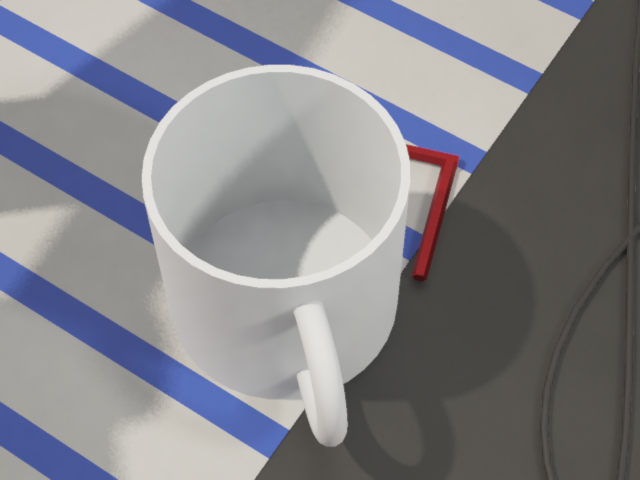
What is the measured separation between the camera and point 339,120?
44.7cm

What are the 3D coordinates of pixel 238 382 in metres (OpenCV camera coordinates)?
(-0.030, 0.052, 0.457)

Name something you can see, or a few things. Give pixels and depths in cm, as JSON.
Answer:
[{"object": "hex key", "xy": [435, 207], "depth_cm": 50.0}]

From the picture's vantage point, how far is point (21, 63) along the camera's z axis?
0.545 m

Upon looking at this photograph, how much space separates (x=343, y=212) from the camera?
49.8cm

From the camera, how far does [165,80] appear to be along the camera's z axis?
1.773ft

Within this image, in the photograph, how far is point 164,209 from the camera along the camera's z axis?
442mm

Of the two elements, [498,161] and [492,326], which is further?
[498,161]

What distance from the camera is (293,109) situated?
45.1cm

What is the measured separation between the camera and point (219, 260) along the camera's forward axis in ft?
1.605

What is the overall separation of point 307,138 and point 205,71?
0.097 metres

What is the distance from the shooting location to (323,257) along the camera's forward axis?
490 millimetres

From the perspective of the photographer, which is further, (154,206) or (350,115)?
(350,115)

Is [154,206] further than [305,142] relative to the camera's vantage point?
No

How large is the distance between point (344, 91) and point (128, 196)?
0.122m

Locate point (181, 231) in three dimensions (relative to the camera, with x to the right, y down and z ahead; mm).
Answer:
(-53, -3, 473)

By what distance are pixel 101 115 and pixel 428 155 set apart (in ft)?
0.460
